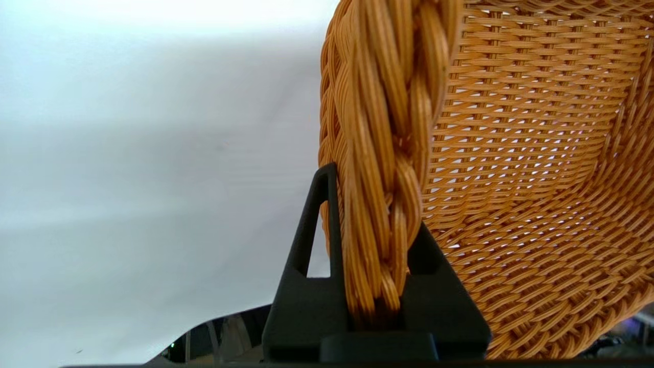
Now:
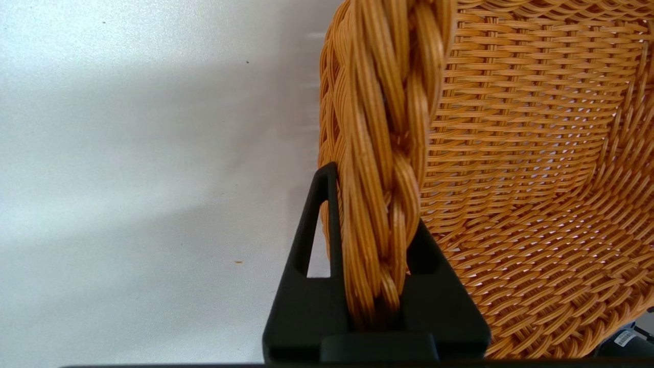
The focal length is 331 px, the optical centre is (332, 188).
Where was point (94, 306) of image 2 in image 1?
[107, 152]
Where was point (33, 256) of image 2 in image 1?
[74, 99]
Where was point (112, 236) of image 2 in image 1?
[130, 99]
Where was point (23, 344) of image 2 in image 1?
[53, 168]
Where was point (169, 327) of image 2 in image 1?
[159, 189]
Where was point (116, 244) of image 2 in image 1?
[132, 106]
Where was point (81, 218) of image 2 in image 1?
[112, 79]
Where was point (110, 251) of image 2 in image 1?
[127, 111]
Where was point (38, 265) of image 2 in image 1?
[76, 107]
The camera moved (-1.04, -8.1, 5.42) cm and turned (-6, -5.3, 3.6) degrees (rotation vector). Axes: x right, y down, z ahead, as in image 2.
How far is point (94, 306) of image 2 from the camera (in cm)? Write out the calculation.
Same point in image 1: (107, 152)
Lens distortion: small
Without the rotation = (107, 152) rotated by (6, 5.3, -3.6) degrees = (144, 132)
Disparity in y = 132 − 306 = -174 px
Pixels from centre = 132 − 188 = -56 px
Depth = (focal length × move down − pixels from centre × move ahead) ÷ disparity = (331 × (-8.1) − (-56) × 5.42) ÷ (-174) = (-2681.1 − (-303.52)) ÷ (-174) = -2377.58 ÷ (-174) = 13.7 cm
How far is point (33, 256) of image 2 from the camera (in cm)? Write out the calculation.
Same point in image 1: (74, 99)
Lens distortion: small
Without the rotation = (74, 99) rotated by (6, 5.3, -3.6) degrees = (107, 83)
Disparity in y = 83 − 256 = -173 px
Pixels from centre = 83 − 188 = -105 px
Depth = (focal length × move down − pixels from centre × move ahead) ÷ disparity = (331 × (-8.1) − (-105) × 5.42) ÷ (-173) = (-2681.1 − (-569.1)) ÷ (-173) = -2112 ÷ (-173) = 12.2 cm
